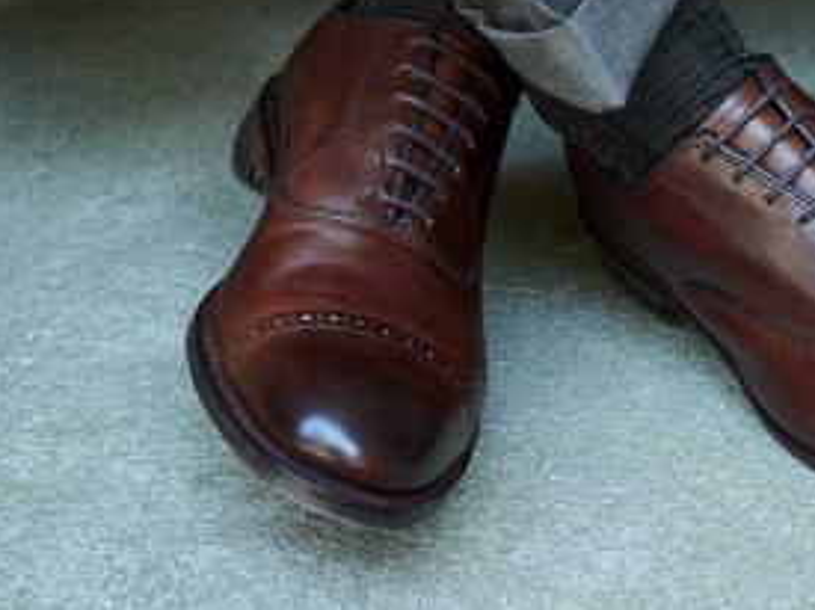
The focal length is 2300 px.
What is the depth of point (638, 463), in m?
0.978
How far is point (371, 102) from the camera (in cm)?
101.3
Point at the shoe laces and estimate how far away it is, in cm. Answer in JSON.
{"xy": [804, 164], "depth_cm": 97.7}
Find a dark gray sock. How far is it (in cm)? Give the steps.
Position in the image: (659, 90)
Endpoints: (591, 155), (730, 22)
Apparent span = √((730 - 591)² + (155 - 22)²) = 192 px
Physical span ≈ 8.3 cm
Depth = focal length · physical span / apparent span = 2300 · 8.3 / 192 = 99.4 cm
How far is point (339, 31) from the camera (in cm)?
106.0
